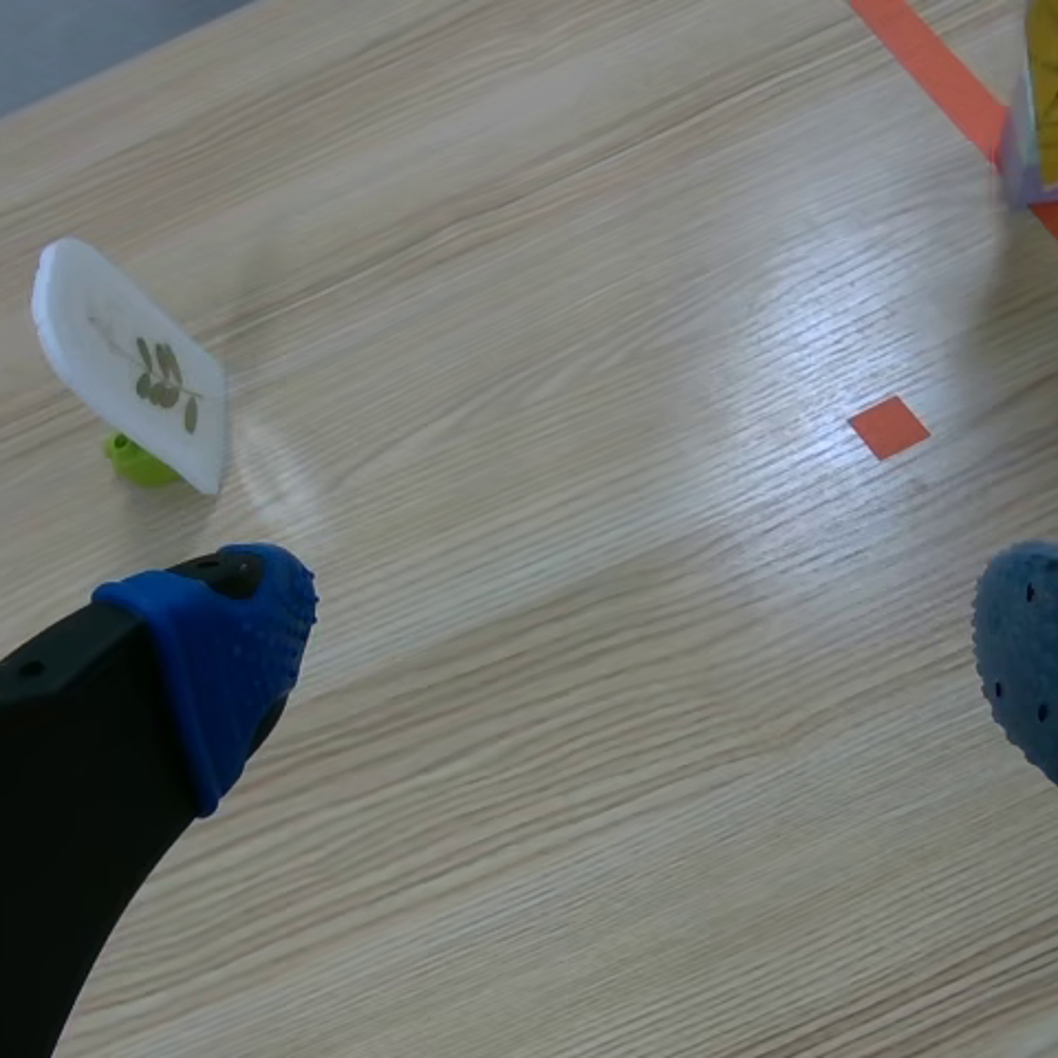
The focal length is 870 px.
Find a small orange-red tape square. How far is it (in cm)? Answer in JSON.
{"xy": [889, 428], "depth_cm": 30.4}
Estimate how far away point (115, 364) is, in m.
0.301
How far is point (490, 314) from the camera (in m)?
0.358
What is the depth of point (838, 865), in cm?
25.8
